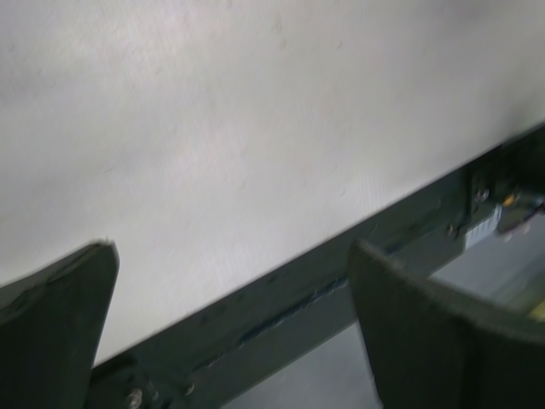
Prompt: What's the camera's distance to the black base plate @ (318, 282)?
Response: The camera is 409 mm from the black base plate @ (318, 282).

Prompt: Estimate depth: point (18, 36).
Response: 213 mm or so.

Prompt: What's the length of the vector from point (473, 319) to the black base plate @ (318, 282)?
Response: approx 334 mm

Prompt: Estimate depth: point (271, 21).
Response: Close to 288 mm.

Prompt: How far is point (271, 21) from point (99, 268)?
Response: 228 mm

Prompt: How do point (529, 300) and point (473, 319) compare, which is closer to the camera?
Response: That's point (473, 319).

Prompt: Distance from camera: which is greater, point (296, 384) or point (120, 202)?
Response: point (296, 384)

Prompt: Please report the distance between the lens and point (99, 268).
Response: Depth: 127 mm.

